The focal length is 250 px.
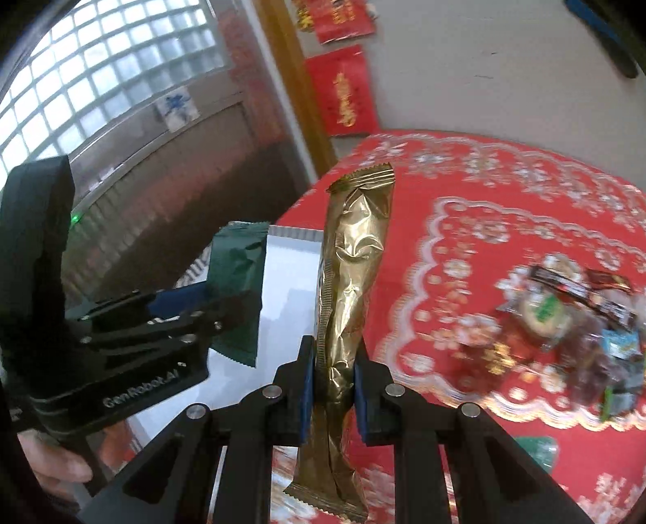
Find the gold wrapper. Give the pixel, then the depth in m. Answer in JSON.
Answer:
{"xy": [352, 275], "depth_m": 0.105}

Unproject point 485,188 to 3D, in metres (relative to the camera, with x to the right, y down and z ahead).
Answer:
(0.254, -0.121, 0.325)

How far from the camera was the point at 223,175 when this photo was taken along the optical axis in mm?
521

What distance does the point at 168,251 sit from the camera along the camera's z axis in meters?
0.45

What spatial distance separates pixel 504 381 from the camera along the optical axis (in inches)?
5.92

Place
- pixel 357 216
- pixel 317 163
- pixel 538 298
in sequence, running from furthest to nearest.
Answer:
1. pixel 317 163
2. pixel 538 298
3. pixel 357 216

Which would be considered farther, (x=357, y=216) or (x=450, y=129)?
(x=450, y=129)

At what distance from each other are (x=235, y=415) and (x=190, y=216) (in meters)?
0.51

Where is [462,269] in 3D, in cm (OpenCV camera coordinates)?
(15.0, 0.6, 24.1)

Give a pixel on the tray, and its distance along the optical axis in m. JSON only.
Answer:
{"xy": [283, 283], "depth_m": 0.296}

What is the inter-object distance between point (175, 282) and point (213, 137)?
0.33m

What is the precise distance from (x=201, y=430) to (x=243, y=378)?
7.35 inches

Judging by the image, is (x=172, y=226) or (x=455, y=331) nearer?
(x=455, y=331)

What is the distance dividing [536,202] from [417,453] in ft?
1.34

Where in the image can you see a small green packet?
[536,446]

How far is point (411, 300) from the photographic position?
0.773 ft

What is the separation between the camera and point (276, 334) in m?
0.25

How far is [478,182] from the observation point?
1.113 ft

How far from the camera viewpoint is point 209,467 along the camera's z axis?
0.160ft

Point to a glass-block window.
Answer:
(103, 75)

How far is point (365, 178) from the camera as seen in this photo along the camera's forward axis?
0.374ft
